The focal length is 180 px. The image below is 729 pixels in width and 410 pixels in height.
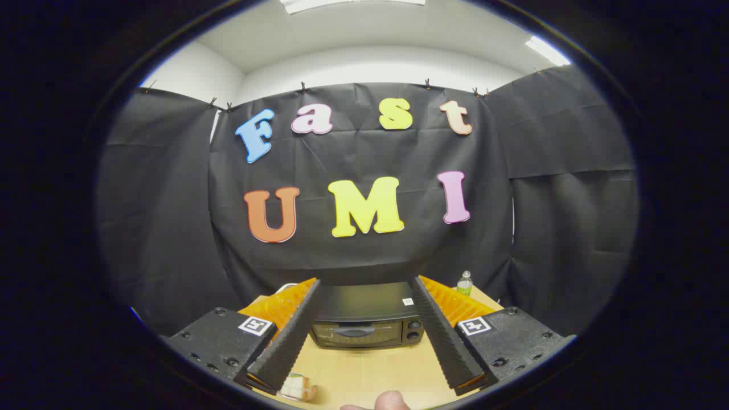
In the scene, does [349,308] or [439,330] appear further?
[349,308]

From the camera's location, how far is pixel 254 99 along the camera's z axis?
0.881 metres

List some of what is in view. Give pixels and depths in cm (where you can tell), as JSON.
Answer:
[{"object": "bench", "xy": [364, 373]}, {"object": "food", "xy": [300, 388]}, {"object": "clear bottle", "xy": [465, 283]}, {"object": "toaster oven", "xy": [367, 319], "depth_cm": 39.4}]

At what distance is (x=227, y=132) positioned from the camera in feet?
2.641

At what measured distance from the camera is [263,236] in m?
0.797

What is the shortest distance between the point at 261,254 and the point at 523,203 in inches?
59.15

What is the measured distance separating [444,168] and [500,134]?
0.595 m

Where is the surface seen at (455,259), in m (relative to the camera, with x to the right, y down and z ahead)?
(0.464, 0.322, 0.873)

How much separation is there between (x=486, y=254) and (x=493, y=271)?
0.164m

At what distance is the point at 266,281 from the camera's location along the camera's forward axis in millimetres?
772

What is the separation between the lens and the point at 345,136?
2.954 ft

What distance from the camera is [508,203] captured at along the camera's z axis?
894 mm

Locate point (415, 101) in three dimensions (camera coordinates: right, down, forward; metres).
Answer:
(0.297, -0.792, 0.972)

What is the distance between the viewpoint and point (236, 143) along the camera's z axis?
0.825 m

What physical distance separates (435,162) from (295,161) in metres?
0.741

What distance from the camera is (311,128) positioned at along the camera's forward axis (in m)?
0.887

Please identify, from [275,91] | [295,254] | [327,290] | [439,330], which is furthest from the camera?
[275,91]

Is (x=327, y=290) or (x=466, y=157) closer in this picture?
(x=327, y=290)
